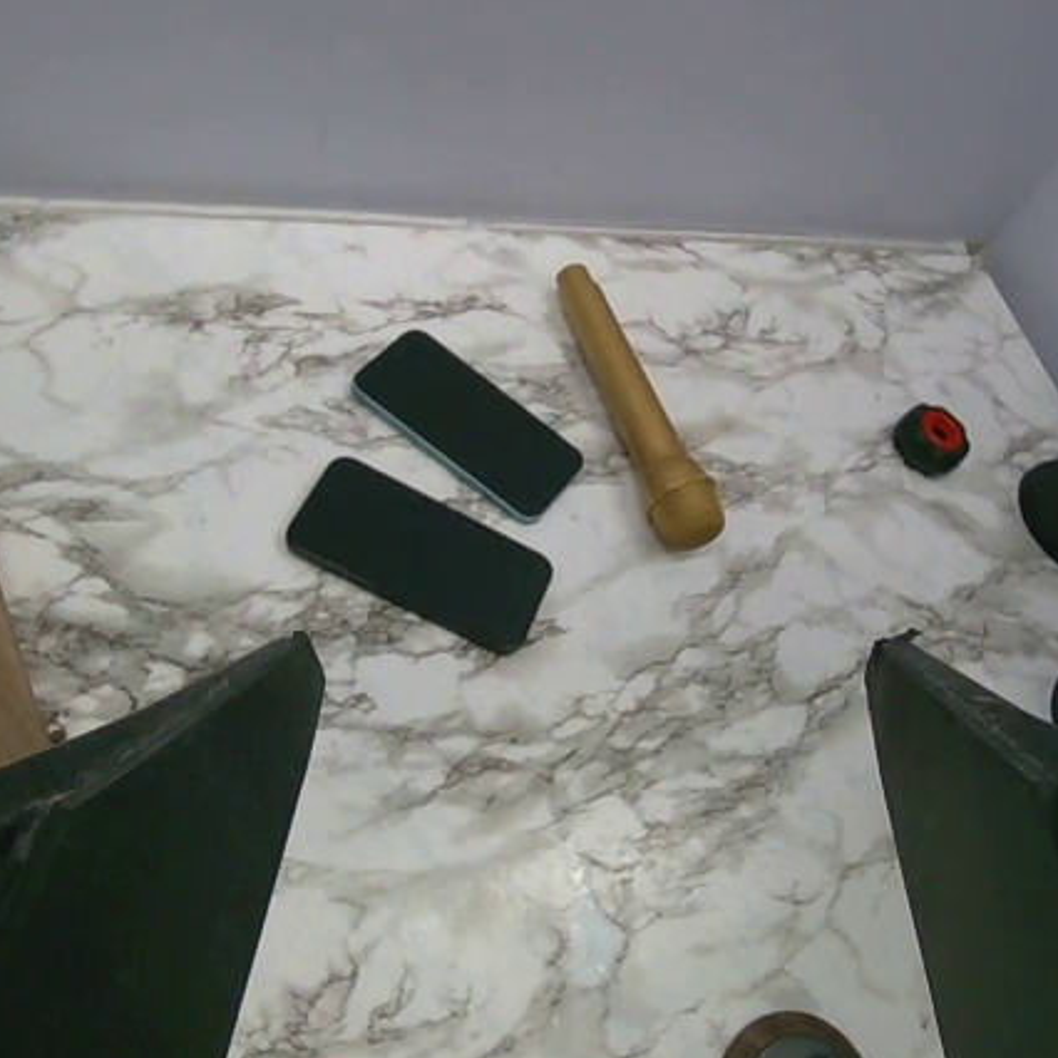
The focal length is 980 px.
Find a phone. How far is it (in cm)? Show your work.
Position in the image: (413, 383)
Edges: (378, 355), (558, 492)
Size in the image = √((558 − 378)² + (492 − 355)²) = 226 px
Physical size ≈ 14.5 cm
Distance = focal length × physical size / size in the image = 980 × 14.5 / 226 = 62.9 cm
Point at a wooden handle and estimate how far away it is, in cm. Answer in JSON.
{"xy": [679, 492], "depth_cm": 61.4}
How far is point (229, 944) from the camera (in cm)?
11.8
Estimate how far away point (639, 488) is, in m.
0.66
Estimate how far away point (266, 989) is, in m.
0.44
